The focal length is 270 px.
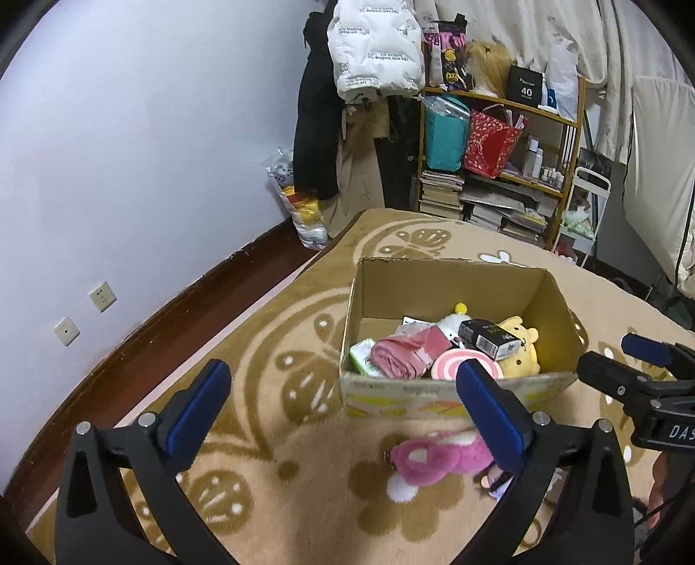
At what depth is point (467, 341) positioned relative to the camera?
0.907ft

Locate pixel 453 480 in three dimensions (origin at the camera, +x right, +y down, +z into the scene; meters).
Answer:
(0.111, 0.199, 0.201)

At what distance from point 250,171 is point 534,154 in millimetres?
1241

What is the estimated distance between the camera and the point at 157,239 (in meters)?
0.80

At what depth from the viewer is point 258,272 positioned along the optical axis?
1.24m

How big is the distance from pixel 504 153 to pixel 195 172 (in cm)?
117.9

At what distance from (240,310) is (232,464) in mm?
881

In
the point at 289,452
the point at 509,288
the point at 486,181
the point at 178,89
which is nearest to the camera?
the point at 289,452

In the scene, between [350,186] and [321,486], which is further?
[350,186]

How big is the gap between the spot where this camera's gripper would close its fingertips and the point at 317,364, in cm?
21.1

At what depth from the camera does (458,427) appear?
9.74 inches

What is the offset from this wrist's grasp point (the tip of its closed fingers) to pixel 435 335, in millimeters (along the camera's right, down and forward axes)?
(79, 8, 85)

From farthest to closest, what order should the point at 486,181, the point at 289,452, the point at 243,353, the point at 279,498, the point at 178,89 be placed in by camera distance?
the point at 486,181
the point at 178,89
the point at 243,353
the point at 289,452
the point at 279,498

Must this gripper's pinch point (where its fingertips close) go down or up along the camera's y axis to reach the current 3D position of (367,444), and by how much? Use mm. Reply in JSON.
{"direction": "down", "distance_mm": 131}

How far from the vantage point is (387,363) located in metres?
0.21

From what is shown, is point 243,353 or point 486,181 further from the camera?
point 486,181

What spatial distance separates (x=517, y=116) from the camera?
69.6 cm

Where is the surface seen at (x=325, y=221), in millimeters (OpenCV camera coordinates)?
(-81, -288, 1203)

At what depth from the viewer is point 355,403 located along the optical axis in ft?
0.77

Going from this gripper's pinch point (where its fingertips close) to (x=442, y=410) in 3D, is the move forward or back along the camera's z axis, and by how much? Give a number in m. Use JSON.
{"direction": "forward", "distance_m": 0.101}

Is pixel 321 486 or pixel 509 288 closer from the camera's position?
pixel 321 486

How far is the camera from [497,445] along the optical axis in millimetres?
65

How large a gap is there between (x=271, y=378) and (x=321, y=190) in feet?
3.03

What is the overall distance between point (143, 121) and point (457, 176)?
1.23 meters

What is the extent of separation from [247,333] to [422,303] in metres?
0.25

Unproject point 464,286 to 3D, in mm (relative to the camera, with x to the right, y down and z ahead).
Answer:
(142, 2, 292)

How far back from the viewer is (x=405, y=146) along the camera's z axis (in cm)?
111.8
